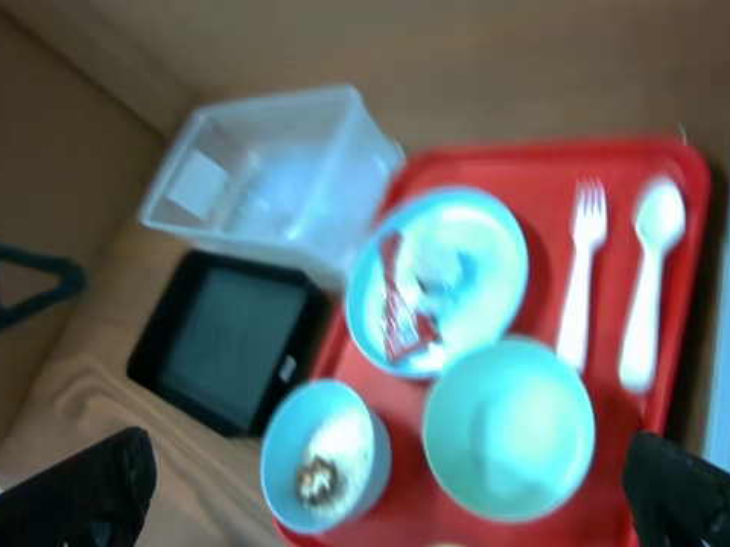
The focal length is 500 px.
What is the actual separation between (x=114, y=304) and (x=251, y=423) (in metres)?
0.472

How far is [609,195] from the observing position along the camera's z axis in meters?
0.398

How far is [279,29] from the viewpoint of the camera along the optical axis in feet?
2.486

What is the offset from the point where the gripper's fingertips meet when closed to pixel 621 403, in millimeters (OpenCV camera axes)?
(172, 55, 235)

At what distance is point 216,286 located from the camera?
670 mm

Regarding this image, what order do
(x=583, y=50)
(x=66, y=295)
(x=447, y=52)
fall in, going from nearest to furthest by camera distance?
1. (x=66, y=295)
2. (x=583, y=50)
3. (x=447, y=52)

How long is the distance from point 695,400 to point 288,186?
52.6 centimetres

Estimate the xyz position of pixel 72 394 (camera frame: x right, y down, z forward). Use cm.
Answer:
(-45.3, 18.8, 78.4)

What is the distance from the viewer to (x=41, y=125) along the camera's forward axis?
33.94 inches

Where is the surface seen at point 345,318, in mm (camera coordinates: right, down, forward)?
(-19, 46, 504)

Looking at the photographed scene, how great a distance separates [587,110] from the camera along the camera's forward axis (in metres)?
0.453

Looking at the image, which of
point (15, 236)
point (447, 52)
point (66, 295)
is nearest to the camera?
point (66, 295)

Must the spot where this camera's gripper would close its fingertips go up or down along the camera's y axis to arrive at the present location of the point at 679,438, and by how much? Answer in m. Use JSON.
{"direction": "down", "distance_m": 0.071}

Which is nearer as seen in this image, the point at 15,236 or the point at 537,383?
the point at 537,383

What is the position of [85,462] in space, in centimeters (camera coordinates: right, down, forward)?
(-4.3, 2.9, 7.7)

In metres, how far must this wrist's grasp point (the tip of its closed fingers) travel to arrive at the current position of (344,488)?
0.345

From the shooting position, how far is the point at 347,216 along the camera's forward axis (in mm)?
519

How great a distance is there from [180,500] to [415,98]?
21.22 inches

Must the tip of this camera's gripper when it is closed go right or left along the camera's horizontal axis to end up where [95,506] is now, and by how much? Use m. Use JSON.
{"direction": "left", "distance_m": 0.047}

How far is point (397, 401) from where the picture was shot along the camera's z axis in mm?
436

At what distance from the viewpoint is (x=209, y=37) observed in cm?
83.8

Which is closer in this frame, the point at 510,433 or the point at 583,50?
the point at 510,433

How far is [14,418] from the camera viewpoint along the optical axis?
0.861 meters

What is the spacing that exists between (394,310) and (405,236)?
0.084 m

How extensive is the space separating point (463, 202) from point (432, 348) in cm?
14.4

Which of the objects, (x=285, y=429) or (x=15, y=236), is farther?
(x=15, y=236)

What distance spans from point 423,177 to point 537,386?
0.265 meters
